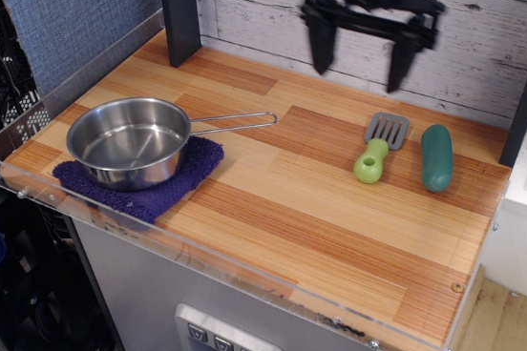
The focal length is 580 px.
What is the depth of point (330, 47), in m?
0.445
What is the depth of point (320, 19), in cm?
41.3
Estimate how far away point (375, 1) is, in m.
0.389
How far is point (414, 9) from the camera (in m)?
0.385
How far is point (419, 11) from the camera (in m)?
0.385
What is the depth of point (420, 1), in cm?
39.2
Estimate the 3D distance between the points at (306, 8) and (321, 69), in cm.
4.6
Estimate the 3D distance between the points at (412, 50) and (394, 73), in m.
0.024
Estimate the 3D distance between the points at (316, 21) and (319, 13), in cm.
0.6
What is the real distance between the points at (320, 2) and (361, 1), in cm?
3.5
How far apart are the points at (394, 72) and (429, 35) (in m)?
0.035
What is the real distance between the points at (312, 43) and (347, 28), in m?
0.027
